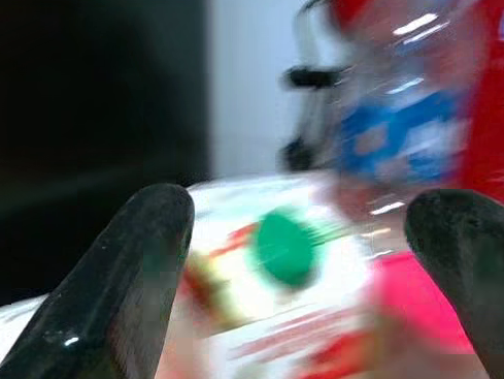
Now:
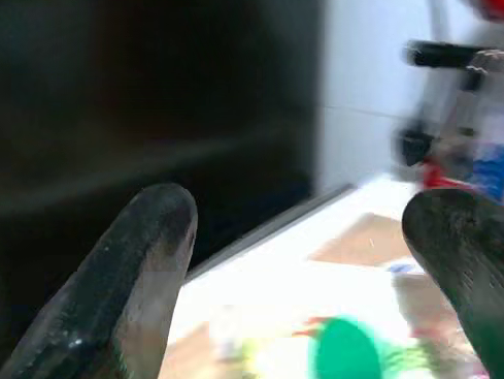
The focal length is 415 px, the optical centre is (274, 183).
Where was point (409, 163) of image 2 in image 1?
[296, 172]
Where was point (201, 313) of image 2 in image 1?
hidden
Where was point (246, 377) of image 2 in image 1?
hidden
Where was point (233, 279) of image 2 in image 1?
hidden
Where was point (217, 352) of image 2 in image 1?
hidden
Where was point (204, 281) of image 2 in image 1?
hidden
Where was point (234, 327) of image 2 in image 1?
hidden
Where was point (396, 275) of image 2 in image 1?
hidden
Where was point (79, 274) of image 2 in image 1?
on the gripper
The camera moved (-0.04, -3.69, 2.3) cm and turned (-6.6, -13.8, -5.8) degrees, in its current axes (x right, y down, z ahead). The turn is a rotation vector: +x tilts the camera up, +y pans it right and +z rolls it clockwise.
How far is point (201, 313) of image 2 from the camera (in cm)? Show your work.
Same point in image 1: hidden, so can't triangulate
Estimated depth ≈ 25.1 cm
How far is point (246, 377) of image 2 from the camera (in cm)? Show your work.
Same point in image 1: hidden, so can't triangulate
Estimated depth ≈ 20.8 cm
